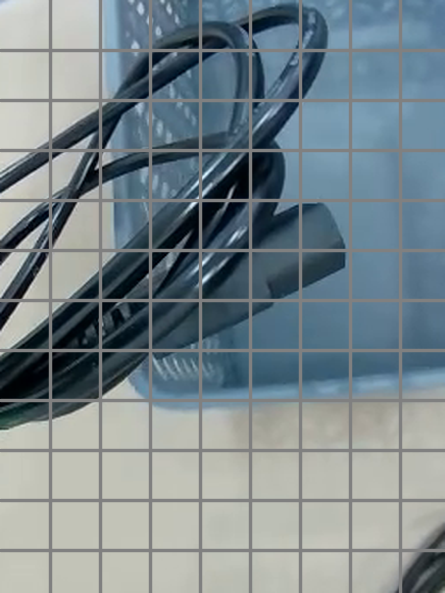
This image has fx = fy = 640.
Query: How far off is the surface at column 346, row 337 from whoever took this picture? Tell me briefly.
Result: It's about 348 mm away.
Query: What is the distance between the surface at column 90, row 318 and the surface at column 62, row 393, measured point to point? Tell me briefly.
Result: Best guess: 17 mm.
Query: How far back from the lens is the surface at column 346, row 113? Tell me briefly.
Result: I'd say 373 mm.
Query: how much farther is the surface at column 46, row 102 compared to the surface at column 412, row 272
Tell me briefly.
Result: Roughly 96 mm.
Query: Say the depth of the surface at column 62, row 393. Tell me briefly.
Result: I'd estimate 125 mm.
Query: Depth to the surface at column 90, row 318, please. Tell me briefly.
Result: 121 mm.
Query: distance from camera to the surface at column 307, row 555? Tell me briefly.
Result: Roughly 335 mm from the viewpoint.
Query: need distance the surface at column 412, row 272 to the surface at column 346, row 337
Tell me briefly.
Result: It comes to 53 mm.
